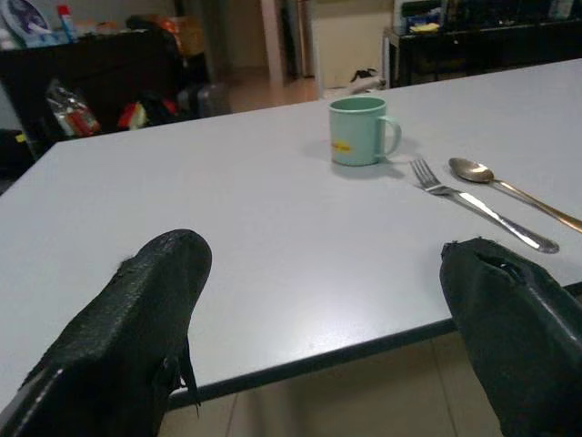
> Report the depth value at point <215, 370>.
25.5 centimetres
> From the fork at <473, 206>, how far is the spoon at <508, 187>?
5.6 centimetres
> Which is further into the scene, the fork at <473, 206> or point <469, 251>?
the fork at <473, 206>
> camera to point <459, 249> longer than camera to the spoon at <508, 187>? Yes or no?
no
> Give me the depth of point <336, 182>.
46.4 centimetres
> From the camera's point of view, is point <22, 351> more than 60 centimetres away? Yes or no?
no
